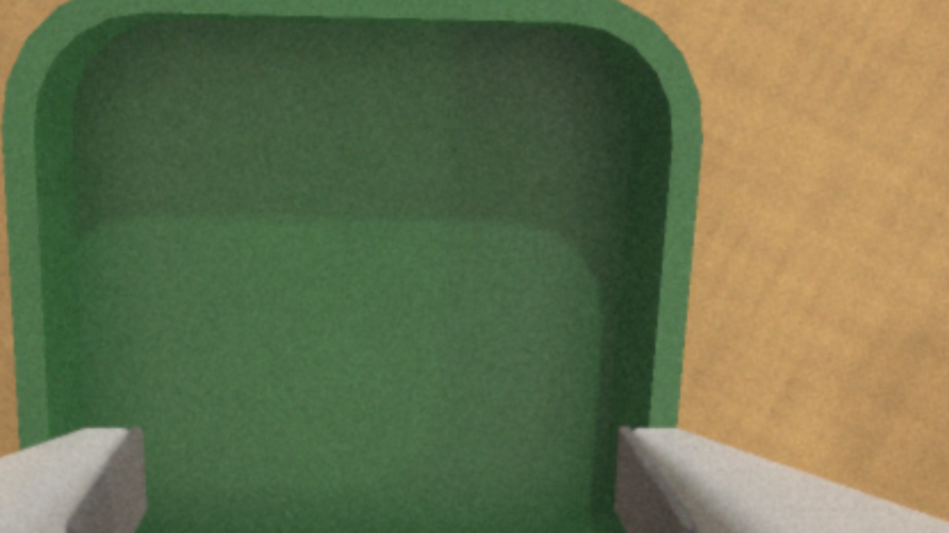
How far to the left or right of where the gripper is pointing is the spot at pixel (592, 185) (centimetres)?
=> Right by 5.9 cm.
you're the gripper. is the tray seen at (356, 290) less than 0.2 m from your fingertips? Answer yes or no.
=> Yes.
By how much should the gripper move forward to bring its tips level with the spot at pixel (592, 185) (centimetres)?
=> About 13.1 cm.
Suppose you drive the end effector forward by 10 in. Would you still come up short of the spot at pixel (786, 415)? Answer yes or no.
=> No.
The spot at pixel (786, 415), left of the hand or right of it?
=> Right.
